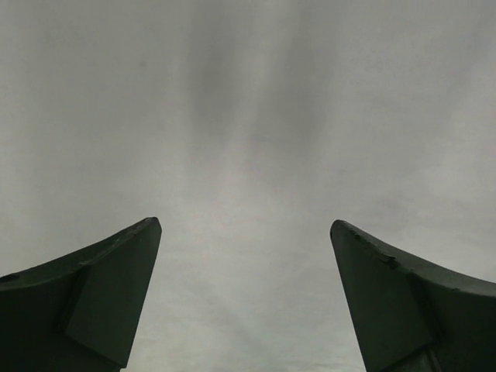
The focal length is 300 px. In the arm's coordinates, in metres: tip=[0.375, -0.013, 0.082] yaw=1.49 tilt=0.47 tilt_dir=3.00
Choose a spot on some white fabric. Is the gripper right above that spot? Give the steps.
White fabric: at (249, 123)
Spot straight below the gripper: (243, 177)
Offset right in the image ≈ 0.004 m
Offset up in the image ≈ 0.038 m
Image right, in the arm's axes = (cos(yaw), sin(yaw)) = (cos(1.49), sin(1.49)) = (0.081, 0.997)
Image up, in the arm's axes = (-sin(yaw), cos(yaw)) = (-0.997, 0.081)
Move = offset right × image right + offset up × image up = 0.004 × (0.081, 0.997) + 0.038 × (-0.997, 0.081) = (-0.038, 0.007) m
Target = tip + move = (0.375, -0.013) + (-0.038, 0.007) = (0.337, -0.006) m
Length of the move = √((-0.038)² + 0.007²) = 0.039 m
Lined up (within 0.02 m)? 0.039 ≥ 0.02, so no
